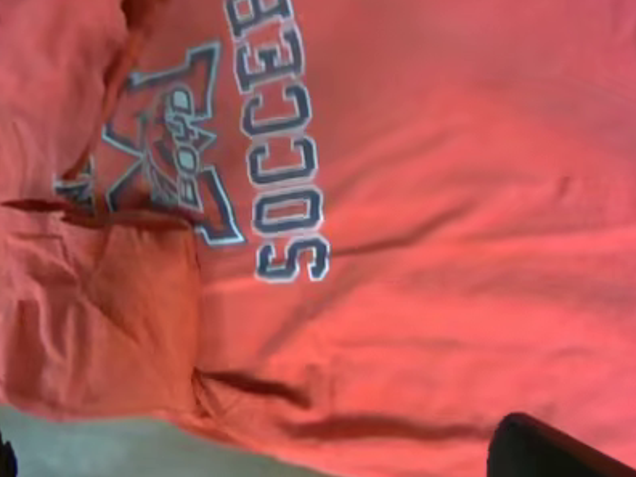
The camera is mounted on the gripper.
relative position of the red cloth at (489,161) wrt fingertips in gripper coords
4.9 inches to the right, 0.0 inches up and 7.7 inches forward
